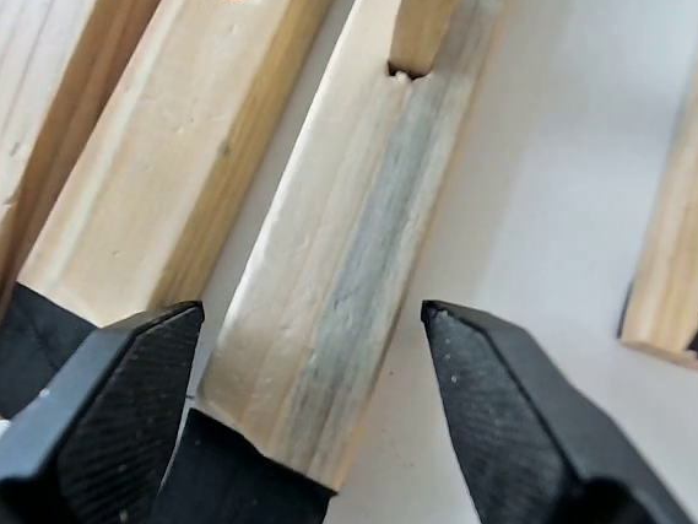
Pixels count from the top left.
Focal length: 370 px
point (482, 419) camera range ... 71 mm
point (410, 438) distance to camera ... 97 mm
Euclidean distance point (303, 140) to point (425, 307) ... 53 mm
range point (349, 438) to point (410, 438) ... 24 mm
